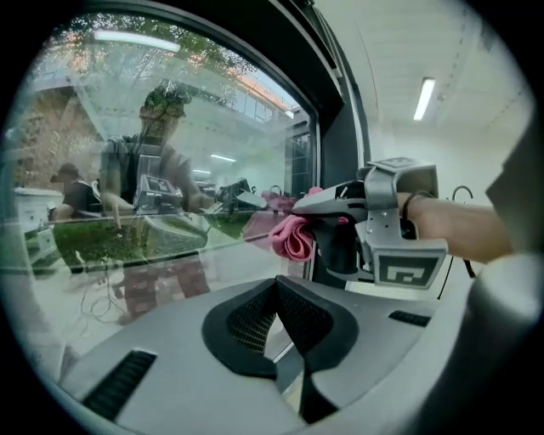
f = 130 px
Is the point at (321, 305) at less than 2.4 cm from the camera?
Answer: Nope
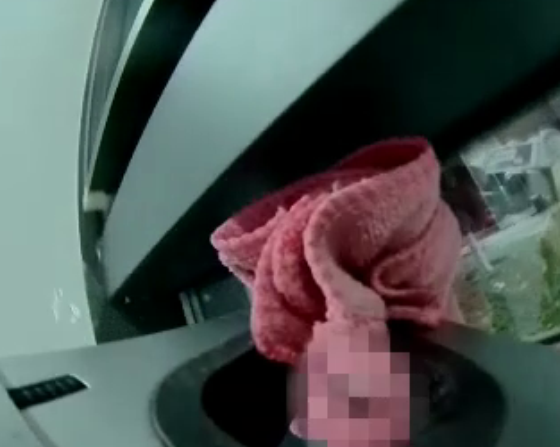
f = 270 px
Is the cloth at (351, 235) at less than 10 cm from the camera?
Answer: Yep
